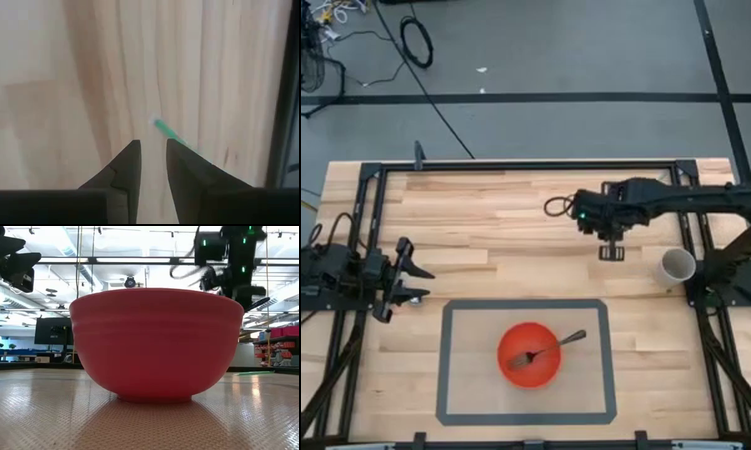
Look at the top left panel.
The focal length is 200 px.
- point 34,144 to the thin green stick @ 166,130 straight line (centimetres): 14.7
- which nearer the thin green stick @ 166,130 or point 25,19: point 25,19
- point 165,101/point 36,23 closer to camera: point 36,23
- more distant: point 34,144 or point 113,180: point 34,144
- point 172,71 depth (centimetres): 23.1
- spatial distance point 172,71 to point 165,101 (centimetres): 3.6
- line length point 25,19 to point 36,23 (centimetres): 0.9
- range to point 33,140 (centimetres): 19.6
